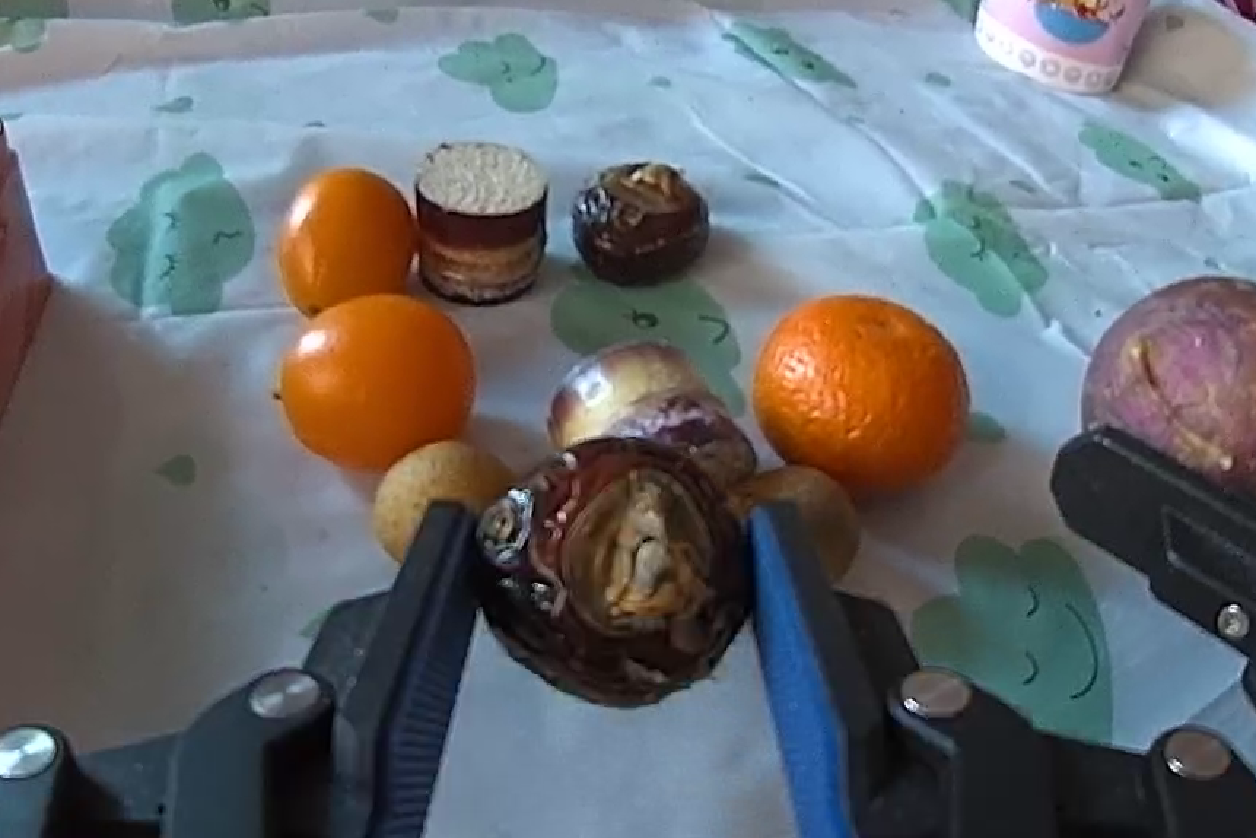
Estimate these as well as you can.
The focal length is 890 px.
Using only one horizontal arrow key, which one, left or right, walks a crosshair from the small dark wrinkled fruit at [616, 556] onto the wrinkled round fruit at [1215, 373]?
right
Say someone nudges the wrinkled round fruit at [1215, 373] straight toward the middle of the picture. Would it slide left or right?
left
